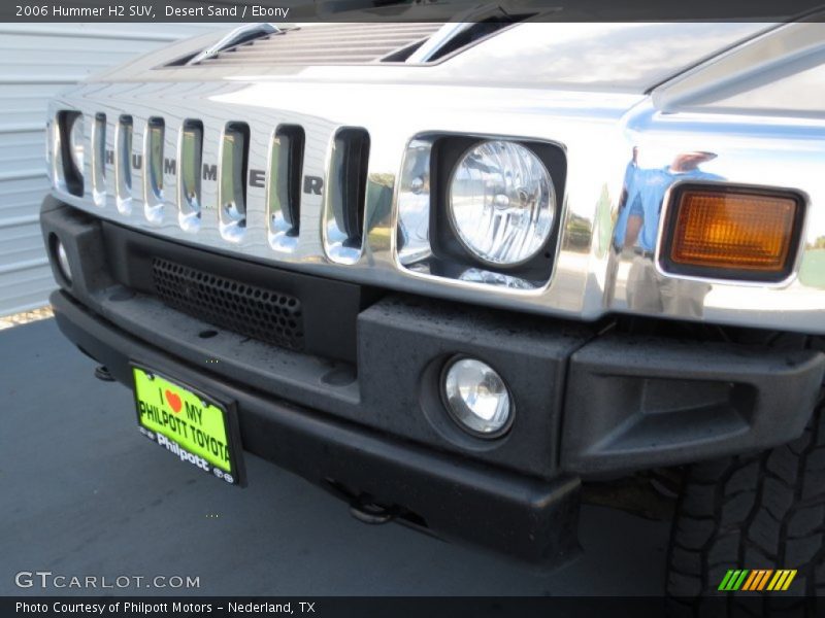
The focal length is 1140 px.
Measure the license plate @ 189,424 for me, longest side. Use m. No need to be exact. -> 0.3
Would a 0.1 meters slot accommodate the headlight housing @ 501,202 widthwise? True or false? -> False.
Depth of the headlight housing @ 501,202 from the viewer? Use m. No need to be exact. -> 1.8
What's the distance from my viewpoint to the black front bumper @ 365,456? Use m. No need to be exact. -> 2.0
